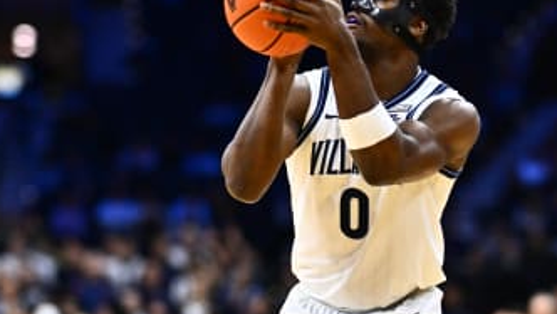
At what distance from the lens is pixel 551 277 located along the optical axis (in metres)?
19.8

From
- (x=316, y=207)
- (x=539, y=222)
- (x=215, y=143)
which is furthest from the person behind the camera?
(x=215, y=143)

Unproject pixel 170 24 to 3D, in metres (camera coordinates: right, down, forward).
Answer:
(-1.96, -2.40, 30.11)

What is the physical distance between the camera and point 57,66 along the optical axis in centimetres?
3019

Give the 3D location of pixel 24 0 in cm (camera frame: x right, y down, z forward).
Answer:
(-457, -280, 3004)

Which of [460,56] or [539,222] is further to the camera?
[460,56]

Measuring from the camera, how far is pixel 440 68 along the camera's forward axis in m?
27.3

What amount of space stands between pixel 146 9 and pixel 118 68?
121 centimetres

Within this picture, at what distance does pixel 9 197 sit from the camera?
2670 centimetres

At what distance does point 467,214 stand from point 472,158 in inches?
55.7

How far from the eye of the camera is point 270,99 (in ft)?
17.4

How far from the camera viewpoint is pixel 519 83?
94.3ft

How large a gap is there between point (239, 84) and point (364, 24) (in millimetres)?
22948

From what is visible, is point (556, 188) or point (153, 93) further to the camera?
point (153, 93)

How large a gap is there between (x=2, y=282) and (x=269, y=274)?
4.24 meters

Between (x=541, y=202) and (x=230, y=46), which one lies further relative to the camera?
(x=230, y=46)

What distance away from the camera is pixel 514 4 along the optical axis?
30549 millimetres

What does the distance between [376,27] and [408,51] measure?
169mm

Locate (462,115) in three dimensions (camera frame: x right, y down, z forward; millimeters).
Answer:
(616, -141, 5522)

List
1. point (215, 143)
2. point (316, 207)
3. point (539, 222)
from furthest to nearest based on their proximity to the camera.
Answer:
point (215, 143) > point (539, 222) > point (316, 207)

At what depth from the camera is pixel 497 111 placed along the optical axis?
2767 cm

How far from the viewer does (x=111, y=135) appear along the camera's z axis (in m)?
27.4

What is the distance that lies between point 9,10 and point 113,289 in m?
10.7
